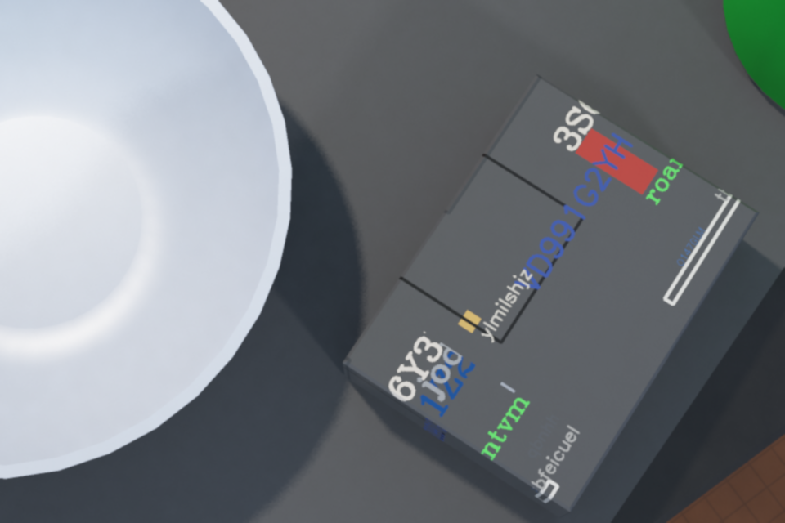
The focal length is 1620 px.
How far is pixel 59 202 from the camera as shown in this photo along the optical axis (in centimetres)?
42.3

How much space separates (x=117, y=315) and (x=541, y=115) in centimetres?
12.0

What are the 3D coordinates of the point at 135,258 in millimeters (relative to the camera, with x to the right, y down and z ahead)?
(-66, -1, 420)

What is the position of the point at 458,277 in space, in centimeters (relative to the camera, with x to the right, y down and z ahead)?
(1.6, 0.4, 39.6)

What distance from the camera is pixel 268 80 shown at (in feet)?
1.293

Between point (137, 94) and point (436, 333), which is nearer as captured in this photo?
point (436, 333)

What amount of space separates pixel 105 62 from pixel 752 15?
0.167 meters

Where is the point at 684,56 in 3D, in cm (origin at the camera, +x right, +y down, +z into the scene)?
(7.8, -5.5, 43.6)

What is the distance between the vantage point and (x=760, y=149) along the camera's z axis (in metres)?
0.431

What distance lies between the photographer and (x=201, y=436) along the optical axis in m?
0.414

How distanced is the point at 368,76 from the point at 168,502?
0.124 meters

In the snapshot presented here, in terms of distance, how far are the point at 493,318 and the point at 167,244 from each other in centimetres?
8.9

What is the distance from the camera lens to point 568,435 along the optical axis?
388 mm

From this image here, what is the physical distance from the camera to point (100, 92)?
0.428m

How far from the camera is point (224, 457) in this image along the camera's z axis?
41.3 cm

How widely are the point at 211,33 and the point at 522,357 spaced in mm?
111

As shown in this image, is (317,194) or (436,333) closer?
(436,333)

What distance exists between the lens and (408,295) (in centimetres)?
39.5

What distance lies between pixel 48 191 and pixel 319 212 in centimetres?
7.1

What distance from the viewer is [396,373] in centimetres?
39.1
